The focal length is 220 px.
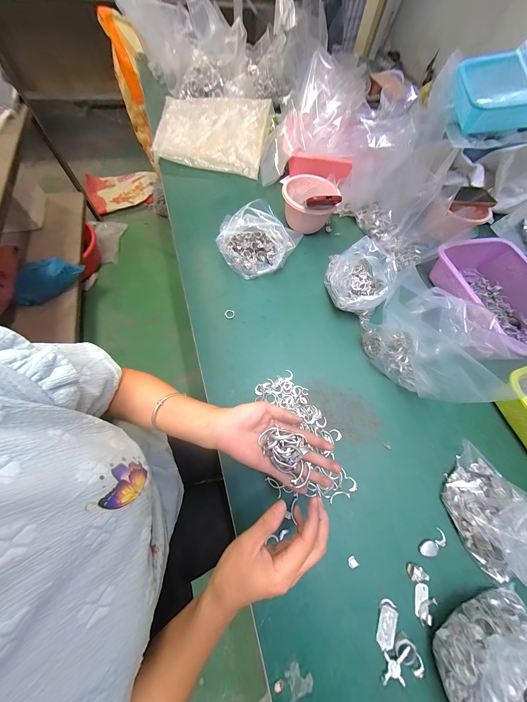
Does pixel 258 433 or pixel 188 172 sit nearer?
pixel 258 433

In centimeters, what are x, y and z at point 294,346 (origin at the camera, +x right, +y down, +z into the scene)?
(6.6, -1.0, 47.6)

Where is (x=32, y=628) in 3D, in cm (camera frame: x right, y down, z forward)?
(-14.6, 17.6, 14.1)

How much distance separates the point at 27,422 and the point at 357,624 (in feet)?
1.514

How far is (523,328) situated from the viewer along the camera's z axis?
0.526 m

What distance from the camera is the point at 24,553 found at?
144 mm

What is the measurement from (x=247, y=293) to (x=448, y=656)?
2.047ft

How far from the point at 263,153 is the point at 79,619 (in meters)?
0.983

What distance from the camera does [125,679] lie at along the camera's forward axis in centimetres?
17.4

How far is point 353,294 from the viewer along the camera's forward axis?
0.476m

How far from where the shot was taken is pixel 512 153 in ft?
1.871

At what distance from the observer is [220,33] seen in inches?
30.85

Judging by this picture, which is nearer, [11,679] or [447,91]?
[11,679]

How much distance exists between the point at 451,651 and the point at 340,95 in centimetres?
110.9

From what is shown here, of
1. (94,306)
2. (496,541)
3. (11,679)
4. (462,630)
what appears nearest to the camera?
(11,679)

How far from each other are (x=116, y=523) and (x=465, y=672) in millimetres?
424

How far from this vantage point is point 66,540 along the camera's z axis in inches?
6.39

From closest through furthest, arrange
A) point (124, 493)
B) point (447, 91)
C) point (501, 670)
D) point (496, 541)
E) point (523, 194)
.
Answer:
1. point (124, 493)
2. point (501, 670)
3. point (496, 541)
4. point (447, 91)
5. point (523, 194)

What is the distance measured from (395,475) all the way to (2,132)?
169.5 centimetres

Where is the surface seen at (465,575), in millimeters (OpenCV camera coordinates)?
(304, 338, 334)

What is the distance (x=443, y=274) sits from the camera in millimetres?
557

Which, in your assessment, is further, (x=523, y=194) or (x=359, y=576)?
(x=523, y=194)

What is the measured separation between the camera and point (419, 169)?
58.8 centimetres
